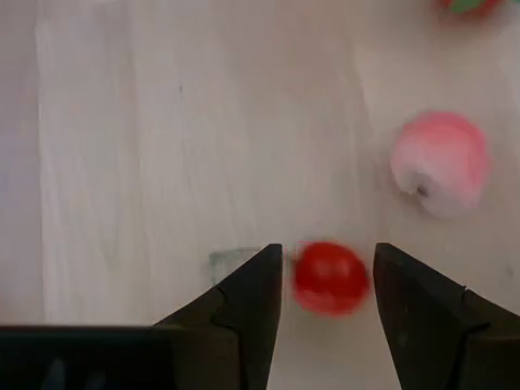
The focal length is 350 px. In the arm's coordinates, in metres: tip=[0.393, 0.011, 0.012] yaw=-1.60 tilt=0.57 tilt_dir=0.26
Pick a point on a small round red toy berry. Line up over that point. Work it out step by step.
Small round red toy berry: pixel (330, 278)
Going straight down, the gripper lands at: (331, 260)
Offset right in the image: about 0.000 m
Offset up in the image: about -0.006 m
Image right, in the arm's axes = (cos(yaw), sin(yaw)) = (cos(-1.60), sin(-1.60)) = (-0.029, -1.000)
Image up, in the arm's axes = (-sin(yaw), cos(yaw)) = (1.000, -0.029)
Move = offset right * image right + offset up * image up = 0.000 * (-0.029, -1.000) + (-0.006) * (1.000, -0.029) = (-0.006, 0.000) m
Target = tip + move = (0.393, 0.011) + (-0.006, 0.000) = (0.387, 0.011) m
Distance to move = sqrt((-0.006)^2 + 0.000^2) = 0.006 m
Already lined up (within 0.02 m)? 0.006 < 0.02, so yes
